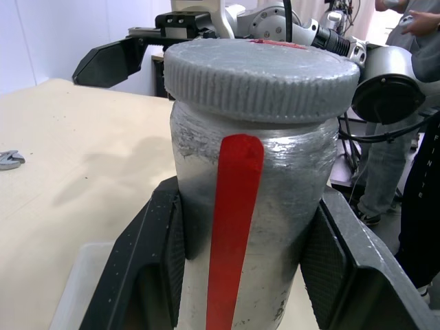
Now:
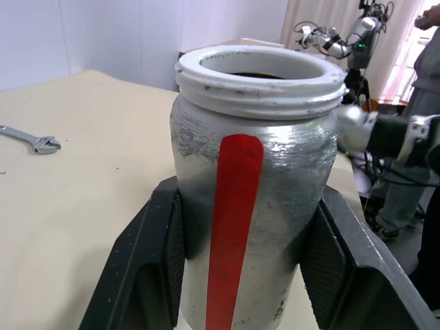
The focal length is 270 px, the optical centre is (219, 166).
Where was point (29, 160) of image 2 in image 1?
out of view
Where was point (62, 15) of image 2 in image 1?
[20, 23]
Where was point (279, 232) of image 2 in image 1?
on the gripper
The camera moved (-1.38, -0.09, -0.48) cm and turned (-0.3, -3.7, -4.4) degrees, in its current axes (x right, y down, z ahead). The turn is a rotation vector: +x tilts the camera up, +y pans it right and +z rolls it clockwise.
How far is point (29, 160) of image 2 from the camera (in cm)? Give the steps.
Same point in image 1: out of view, so can't triangulate
Estimated depth ≈ 40.5 cm
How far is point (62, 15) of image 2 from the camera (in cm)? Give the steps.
Same point in image 1: (20, 23)
Lens distortion: too large to triangulate
Estimated depth ≈ 70.7 cm
